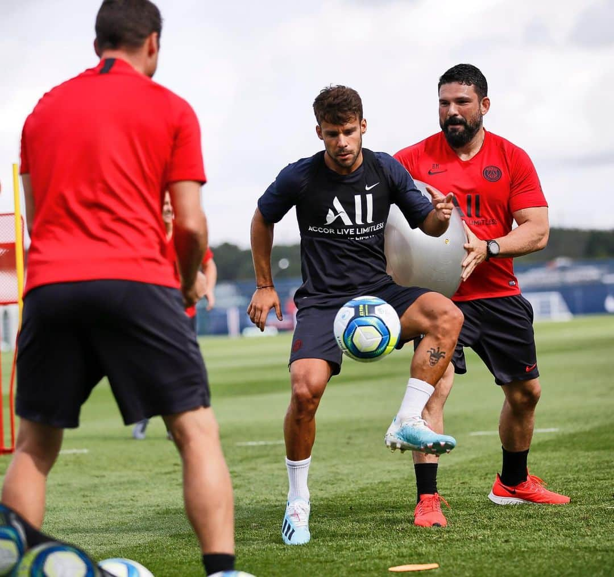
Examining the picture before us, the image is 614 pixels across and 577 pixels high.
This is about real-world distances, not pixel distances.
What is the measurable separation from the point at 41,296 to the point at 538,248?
589 centimetres

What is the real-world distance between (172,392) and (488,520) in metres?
4.13

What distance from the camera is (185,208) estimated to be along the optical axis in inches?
286

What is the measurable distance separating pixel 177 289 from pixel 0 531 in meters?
1.26

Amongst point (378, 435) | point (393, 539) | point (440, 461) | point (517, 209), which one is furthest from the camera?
point (378, 435)

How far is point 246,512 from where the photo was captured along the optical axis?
12484 mm

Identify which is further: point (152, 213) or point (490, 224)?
point (490, 224)

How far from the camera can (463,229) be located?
11.8 meters

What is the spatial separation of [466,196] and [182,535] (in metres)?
3.06

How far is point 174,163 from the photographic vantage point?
726 centimetres

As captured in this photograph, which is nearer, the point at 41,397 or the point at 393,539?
the point at 41,397

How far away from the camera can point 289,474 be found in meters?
10.9

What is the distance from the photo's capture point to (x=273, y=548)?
9.91 m

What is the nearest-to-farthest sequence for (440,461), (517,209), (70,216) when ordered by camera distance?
1. (70,216)
2. (517,209)
3. (440,461)

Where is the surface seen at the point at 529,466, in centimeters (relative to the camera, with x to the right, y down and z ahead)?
(174, 139, 1508)

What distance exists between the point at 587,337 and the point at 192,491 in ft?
163

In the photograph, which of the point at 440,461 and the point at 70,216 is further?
the point at 440,461

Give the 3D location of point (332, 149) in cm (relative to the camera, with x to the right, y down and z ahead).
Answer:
(14, -78, 1075)

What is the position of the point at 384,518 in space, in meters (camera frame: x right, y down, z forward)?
(0.45, 1.36, 11.36)

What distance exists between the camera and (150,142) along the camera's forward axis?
7.16 meters

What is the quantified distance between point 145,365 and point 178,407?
0.65 ft

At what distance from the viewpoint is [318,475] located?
51.3ft

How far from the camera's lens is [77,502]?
13922 mm
